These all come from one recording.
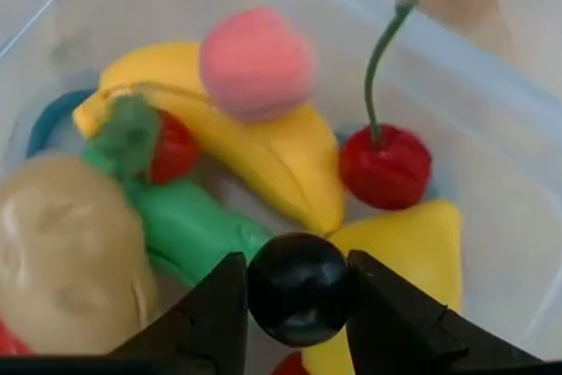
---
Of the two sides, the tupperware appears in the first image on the left.
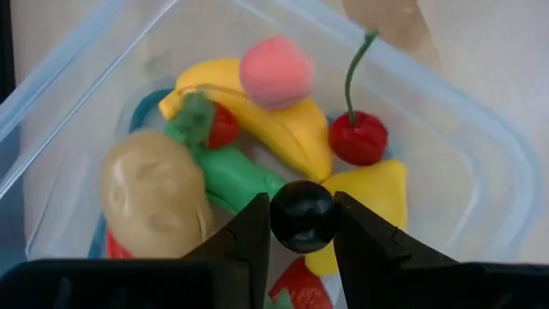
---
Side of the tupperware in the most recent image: left.
